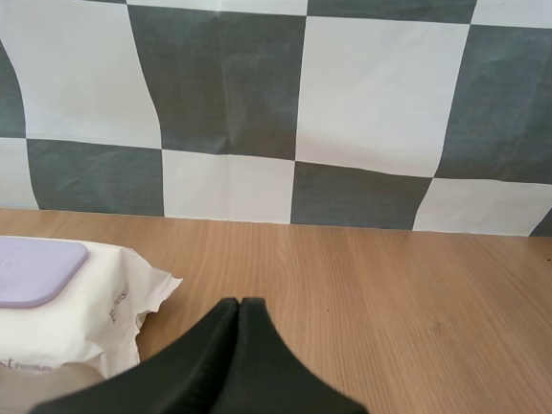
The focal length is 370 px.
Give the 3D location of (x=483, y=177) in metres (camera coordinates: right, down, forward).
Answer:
(0.236, -0.033, 0.414)

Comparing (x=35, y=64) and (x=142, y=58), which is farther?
(x=35, y=64)

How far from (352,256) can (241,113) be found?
0.648ft

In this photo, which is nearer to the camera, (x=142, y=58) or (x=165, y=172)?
(x=142, y=58)

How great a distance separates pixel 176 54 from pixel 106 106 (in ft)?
0.36

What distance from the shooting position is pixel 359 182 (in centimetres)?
43.2

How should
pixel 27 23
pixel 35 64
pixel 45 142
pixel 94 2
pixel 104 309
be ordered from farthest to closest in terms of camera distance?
1. pixel 45 142
2. pixel 35 64
3. pixel 27 23
4. pixel 94 2
5. pixel 104 309

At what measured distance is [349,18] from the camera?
0.33 m

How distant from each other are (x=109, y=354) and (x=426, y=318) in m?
0.26

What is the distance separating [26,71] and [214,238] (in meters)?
0.26

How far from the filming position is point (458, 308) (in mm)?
351

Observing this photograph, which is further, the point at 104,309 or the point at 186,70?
the point at 186,70

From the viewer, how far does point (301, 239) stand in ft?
1.44

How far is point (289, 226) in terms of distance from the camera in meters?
0.46

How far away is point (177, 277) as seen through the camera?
36.4 centimetres

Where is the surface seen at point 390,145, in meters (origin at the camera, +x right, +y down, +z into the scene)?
(0.123, -0.067, 0.397)

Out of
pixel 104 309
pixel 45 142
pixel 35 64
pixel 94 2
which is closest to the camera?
pixel 104 309

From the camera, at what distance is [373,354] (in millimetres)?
295

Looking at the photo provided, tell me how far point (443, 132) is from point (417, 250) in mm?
139

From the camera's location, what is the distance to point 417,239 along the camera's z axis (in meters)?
0.46

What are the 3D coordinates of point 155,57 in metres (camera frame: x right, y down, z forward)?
(-0.115, -0.142, 0.356)

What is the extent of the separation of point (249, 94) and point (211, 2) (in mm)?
87

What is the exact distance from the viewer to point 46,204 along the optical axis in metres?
0.46
